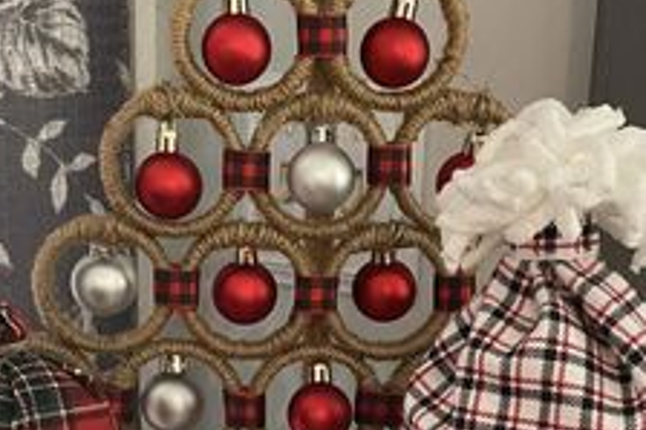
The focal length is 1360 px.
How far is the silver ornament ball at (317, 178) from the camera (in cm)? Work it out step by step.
Endpoints: (321, 142), (321, 216)
Real span ≈ 3.9 cm
Span in the image = 216 − 142 = 74 px
Distance = focal length × real span / span in the image = 1360 × 3.9 / 74 = 71.7 cm
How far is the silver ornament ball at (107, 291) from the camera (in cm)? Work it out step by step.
Endpoints: (70, 285), (136, 285)
Real span ≈ 3.7 cm
Span in the image = 136 − 70 = 66 px
Distance = focal length × real span / span in the image = 1360 × 3.7 / 66 = 76.2 cm
